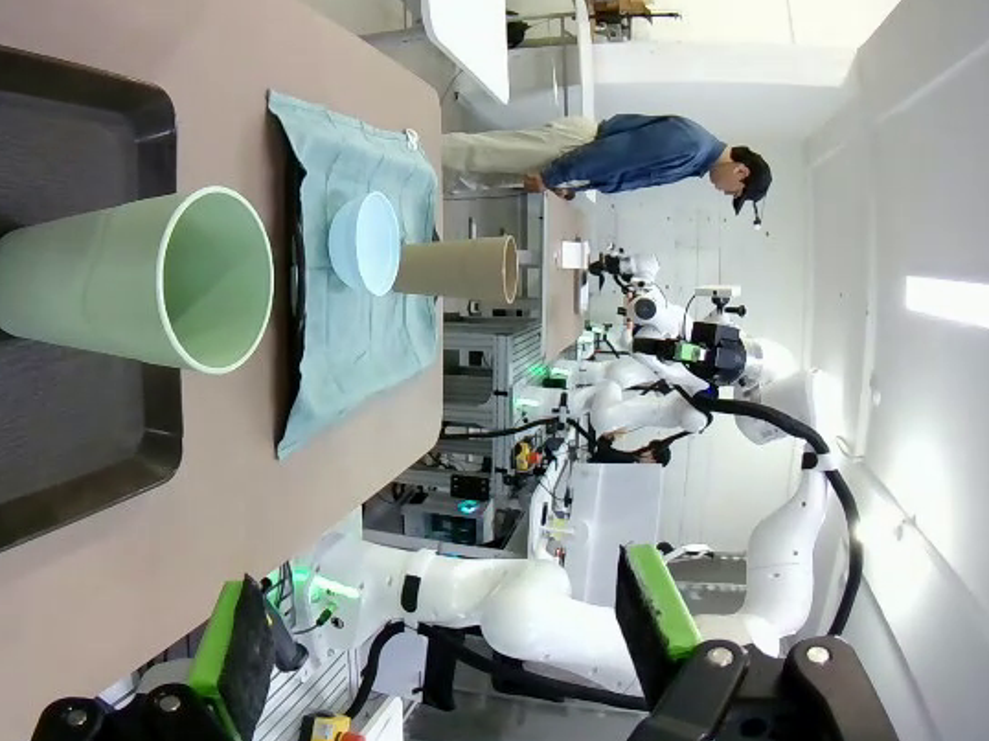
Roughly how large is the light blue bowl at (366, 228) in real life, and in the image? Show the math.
Real size ≈ 11.1 cm
Edges: (364, 195), (364, 291)
Size in pixels = 291 - 195 = 96 px
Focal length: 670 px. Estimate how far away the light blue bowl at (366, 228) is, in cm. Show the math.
Depth = focal length · real size / size in pixels = 670 · 11.1 / 96 = 77.5 cm
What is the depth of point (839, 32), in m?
4.031
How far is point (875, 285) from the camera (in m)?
3.661
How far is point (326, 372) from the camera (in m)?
0.768
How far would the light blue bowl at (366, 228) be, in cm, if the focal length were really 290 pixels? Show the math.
Depth = focal length · real size / size in pixels = 290 · 11.1 / 96 = 33.5 cm
